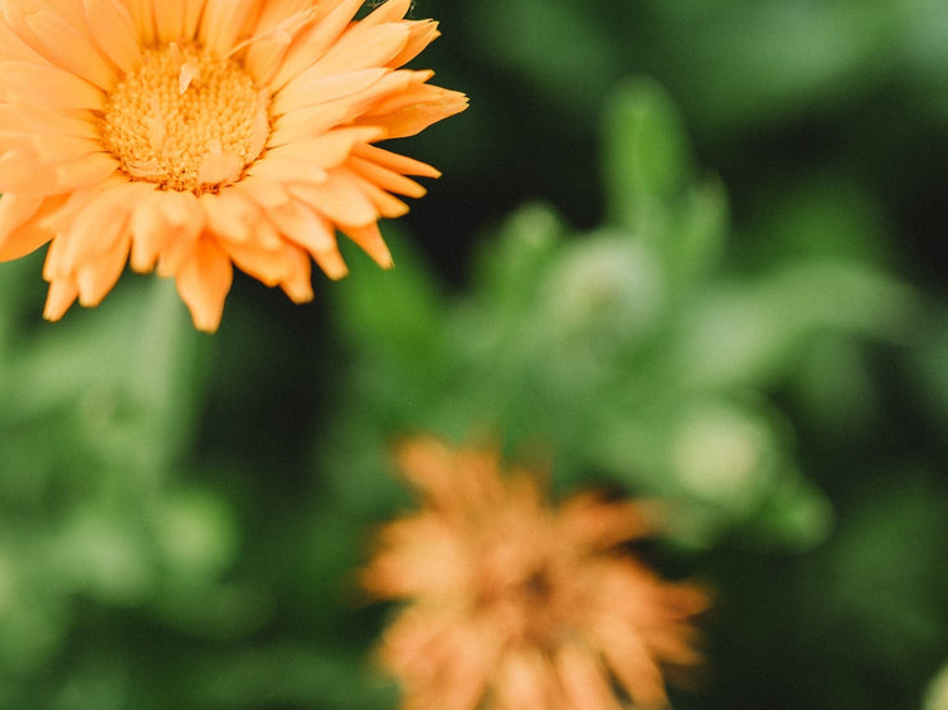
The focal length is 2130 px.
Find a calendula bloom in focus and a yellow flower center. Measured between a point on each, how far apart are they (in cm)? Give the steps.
Calendula bloom in focus: at (186, 100), depth ≈ 23.7 cm
Yellow flower center: at (185, 120), depth ≈ 23.7 cm
Gap in the image plane ≈ 0.2 cm
Depth gap = 23.7 - 23.7 = 0.0 cm
Total distance = sqrt(gap in the image plane^2 + depth gap^2) = sqrt(0.2^2 + 0.0^2) = 0.2 cm
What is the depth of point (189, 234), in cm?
21.0
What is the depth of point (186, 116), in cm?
23.7
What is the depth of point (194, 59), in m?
0.237
